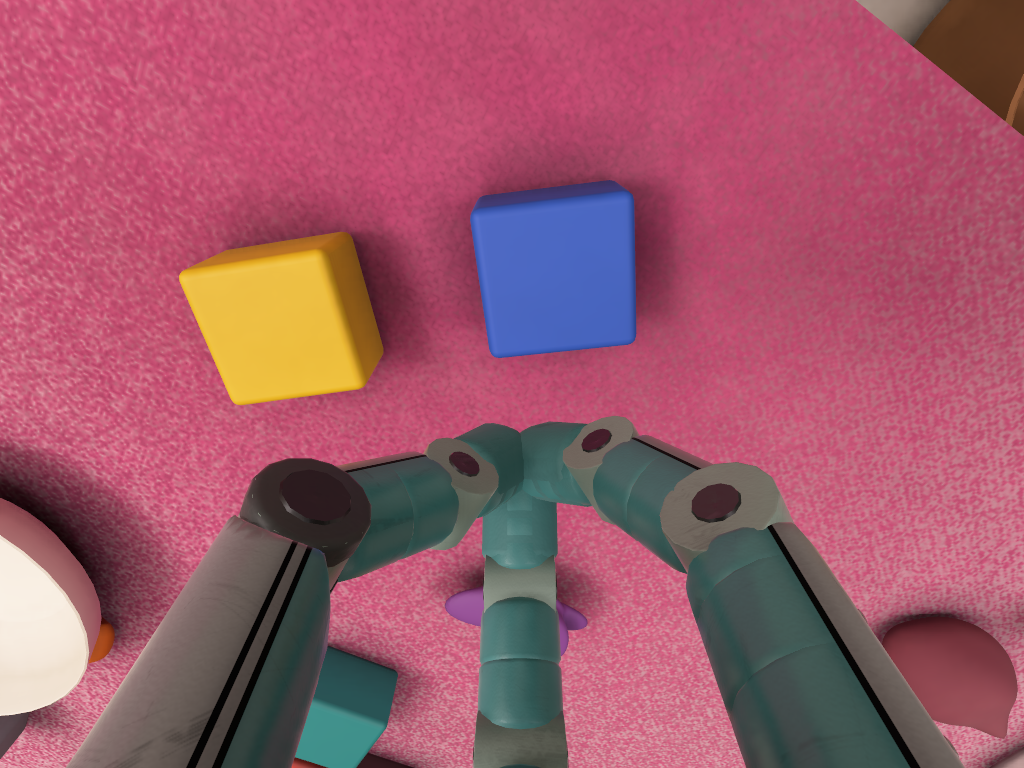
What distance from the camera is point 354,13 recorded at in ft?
0.995

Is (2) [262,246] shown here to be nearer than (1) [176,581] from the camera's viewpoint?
Yes

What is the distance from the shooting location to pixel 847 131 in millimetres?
327

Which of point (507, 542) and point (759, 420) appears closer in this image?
point (507, 542)

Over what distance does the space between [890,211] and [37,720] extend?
93.3 centimetres

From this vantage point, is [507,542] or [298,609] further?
[507,542]

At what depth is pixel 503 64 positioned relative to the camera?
0.314 meters

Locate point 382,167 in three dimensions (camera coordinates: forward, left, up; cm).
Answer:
(33.9, 8.1, 13.5)

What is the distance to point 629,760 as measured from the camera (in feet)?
2.021

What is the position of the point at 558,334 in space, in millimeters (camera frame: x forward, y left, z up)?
(323, -28, 29)

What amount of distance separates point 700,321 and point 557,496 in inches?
11.72

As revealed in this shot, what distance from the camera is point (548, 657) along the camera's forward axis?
0.114 m

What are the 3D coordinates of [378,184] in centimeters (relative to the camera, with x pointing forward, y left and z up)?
(34.4, 8.4, 12.6)

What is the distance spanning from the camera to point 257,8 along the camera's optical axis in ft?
0.994

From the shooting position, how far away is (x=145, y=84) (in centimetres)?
32.0

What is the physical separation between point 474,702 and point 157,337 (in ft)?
1.524

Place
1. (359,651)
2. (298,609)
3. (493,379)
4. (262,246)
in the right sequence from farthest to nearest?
(359,651) > (493,379) > (262,246) > (298,609)

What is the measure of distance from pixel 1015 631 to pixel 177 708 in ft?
2.363

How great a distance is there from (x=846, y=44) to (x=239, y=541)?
389mm

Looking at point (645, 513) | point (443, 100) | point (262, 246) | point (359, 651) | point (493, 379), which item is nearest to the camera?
point (645, 513)

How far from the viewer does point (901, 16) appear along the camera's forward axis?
3.113ft

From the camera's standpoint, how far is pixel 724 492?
0.080 metres

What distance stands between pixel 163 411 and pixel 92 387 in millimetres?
52
